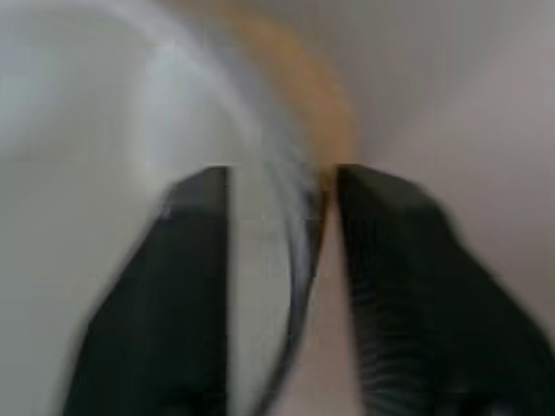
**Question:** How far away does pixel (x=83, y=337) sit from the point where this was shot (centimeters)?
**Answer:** 6.8 cm

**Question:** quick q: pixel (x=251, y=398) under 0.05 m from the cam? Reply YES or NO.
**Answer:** NO

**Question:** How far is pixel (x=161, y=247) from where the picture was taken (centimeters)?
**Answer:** 7.5 cm

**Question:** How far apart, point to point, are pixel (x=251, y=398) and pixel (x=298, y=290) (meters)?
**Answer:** 0.015 m

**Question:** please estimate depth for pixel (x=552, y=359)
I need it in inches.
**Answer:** 2.8 in

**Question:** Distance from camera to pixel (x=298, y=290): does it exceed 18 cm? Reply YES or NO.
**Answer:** NO

